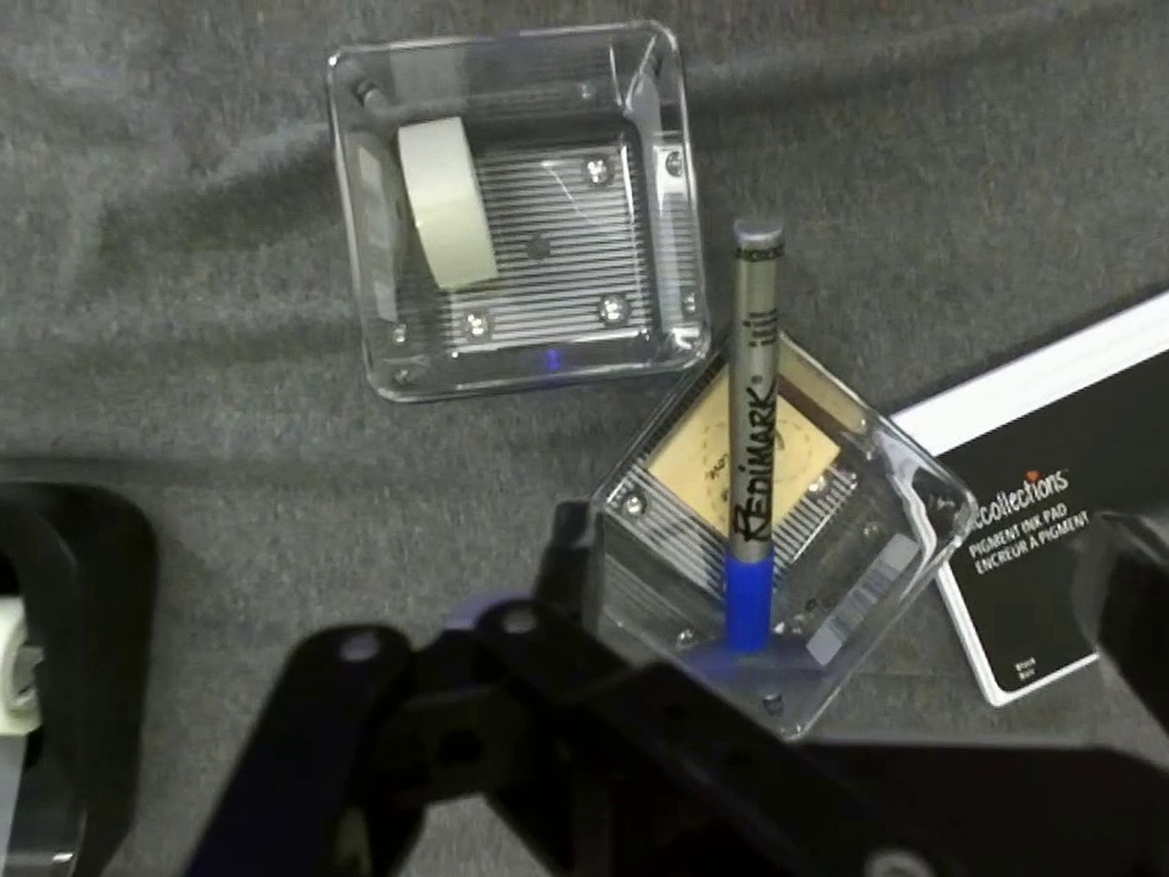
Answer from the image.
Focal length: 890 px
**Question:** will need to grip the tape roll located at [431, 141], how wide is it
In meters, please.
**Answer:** 0.021 meters

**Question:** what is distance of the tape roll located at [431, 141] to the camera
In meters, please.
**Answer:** 0.283 meters

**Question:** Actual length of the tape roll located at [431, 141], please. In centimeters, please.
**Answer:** 5.2 centimeters

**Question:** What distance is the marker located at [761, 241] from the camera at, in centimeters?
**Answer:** 23.6 centimeters

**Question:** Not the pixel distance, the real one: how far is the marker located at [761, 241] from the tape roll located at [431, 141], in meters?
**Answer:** 0.118 meters

